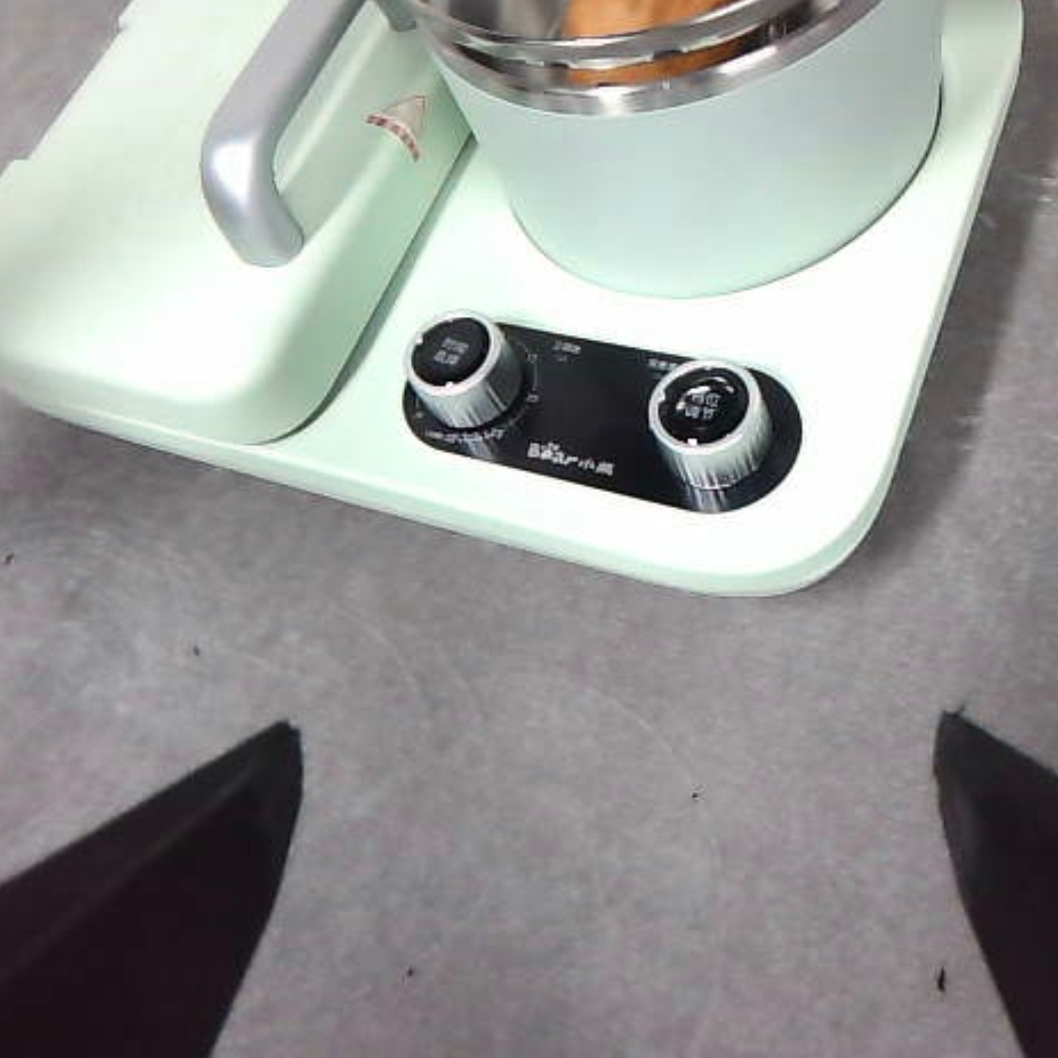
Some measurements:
- the knob at (x=465, y=366) z-depth: 13 in.
